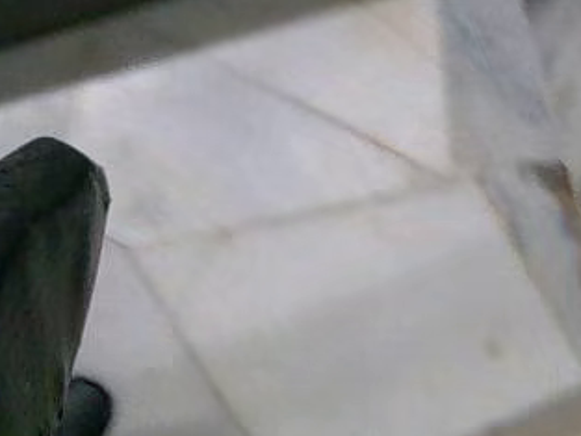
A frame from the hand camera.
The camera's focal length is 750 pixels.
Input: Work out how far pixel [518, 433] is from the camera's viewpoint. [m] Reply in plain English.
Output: About 0.710 m.
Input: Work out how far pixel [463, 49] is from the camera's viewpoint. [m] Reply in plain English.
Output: The depth is 0.690 m.
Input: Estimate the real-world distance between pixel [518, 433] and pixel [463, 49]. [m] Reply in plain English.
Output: 0.355 m
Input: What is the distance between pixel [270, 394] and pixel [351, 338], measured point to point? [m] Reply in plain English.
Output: 0.085 m
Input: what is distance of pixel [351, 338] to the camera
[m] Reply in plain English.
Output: It's roughly 0.677 m from the lens.
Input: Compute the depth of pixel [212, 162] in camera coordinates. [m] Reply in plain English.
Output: Roughly 0.645 m from the viewpoint.
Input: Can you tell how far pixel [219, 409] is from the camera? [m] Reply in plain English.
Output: 0.656 m, roughly.
